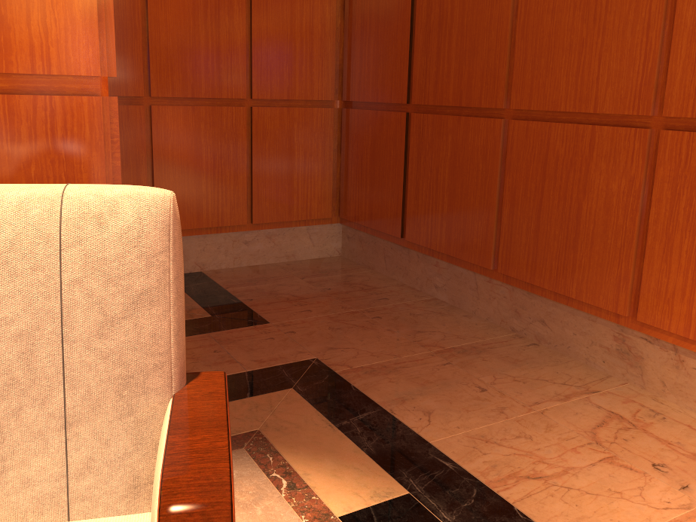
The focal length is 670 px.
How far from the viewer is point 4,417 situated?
46.9 inches

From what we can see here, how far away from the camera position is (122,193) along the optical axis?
1.23 metres

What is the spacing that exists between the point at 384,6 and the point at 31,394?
335 cm

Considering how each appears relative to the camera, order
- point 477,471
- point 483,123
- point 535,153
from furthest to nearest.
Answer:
point 483,123 > point 535,153 > point 477,471

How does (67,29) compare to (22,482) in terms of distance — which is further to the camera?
(67,29)

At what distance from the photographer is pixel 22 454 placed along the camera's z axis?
1.20 meters

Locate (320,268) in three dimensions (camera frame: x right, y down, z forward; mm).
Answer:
(-183, 49, 4441)

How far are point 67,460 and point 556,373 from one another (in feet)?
7.09

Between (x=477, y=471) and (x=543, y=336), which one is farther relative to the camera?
(x=543, y=336)

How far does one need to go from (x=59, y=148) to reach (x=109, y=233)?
587mm

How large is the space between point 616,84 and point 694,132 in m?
0.39

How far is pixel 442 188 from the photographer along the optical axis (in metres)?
3.64

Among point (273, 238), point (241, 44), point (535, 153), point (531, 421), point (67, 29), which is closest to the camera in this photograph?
point (67, 29)

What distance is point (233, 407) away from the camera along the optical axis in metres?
2.49

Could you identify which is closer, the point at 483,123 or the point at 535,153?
the point at 535,153

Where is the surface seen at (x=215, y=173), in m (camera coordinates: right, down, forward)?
(-0.83, -0.55, 4.14)

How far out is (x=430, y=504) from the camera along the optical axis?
1.94 meters

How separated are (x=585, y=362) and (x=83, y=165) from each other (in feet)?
7.43

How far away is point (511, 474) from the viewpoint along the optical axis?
210 cm

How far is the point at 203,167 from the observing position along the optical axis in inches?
161

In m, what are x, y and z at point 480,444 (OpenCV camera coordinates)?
(0.45, 0.62, 2.27)

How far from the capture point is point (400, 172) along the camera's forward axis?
397cm

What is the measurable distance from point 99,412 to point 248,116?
10.5 ft
